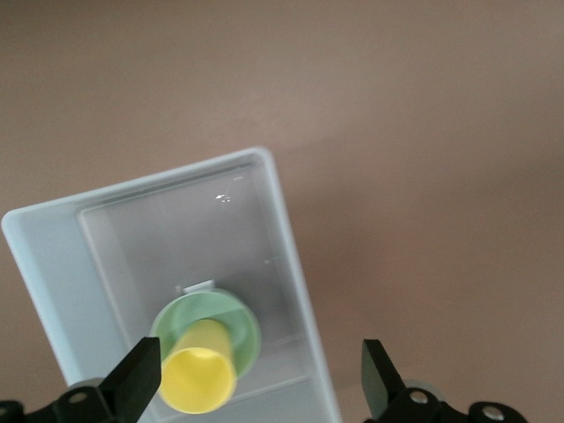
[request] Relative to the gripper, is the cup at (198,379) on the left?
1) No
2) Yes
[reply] 2
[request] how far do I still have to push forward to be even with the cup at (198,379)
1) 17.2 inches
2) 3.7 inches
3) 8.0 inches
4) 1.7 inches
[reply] 3
